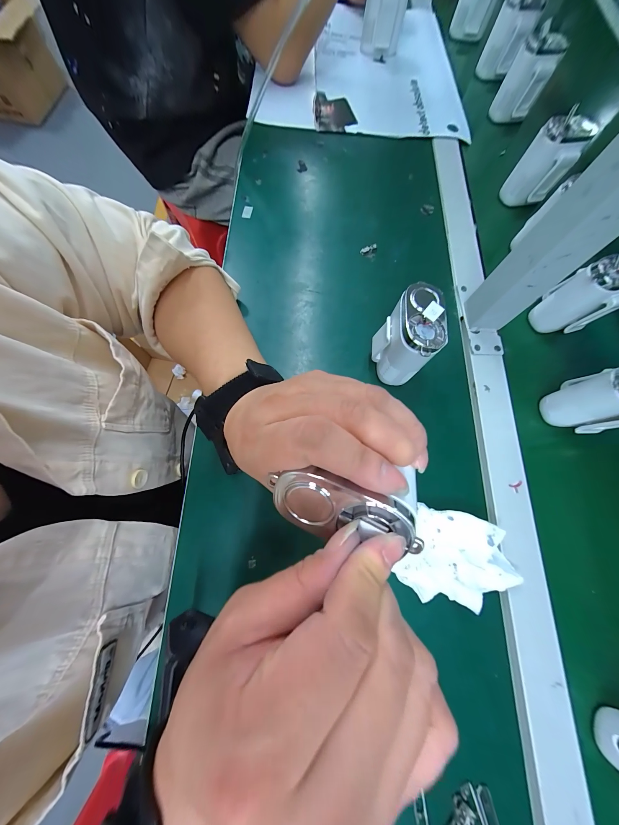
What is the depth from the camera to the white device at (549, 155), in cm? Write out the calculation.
Opposite edges: (579, 104), (503, 204)
Actual size across the line of sight ≈ 16.7 cm
Size in the image = √((579 − 503)² + (204 − 104)²) = 126 px
Focal length ≈ 260 px
Distance from the camera = focal length × actual size / size in the image = 260 × 16.7 / 126 = 34.5 cm
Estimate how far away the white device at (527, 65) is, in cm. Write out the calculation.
Opposite edges: (551, 20), (490, 119)
Actual size across the line of sight ≈ 17.9 cm
Size in the image = √((551 − 490)² + (119 − 20)²) = 116 px
Distance from the camera = focal length × actual size / size in the image = 260 × 17.9 / 116 = 40.1 cm
